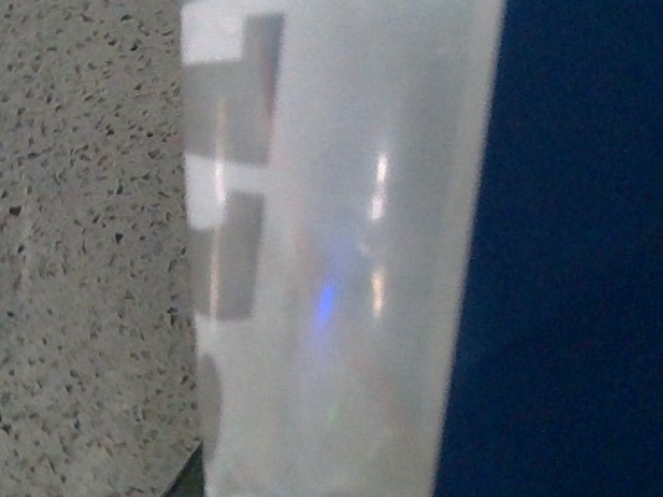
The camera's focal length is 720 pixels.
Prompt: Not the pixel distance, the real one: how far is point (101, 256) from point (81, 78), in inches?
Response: 2 inches

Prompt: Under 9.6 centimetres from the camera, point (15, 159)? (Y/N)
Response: N

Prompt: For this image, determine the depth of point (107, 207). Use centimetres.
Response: 19 centimetres

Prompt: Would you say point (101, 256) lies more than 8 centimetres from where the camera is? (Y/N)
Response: Y

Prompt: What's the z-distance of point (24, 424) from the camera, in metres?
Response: 0.17 metres

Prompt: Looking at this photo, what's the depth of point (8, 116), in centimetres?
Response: 18 centimetres

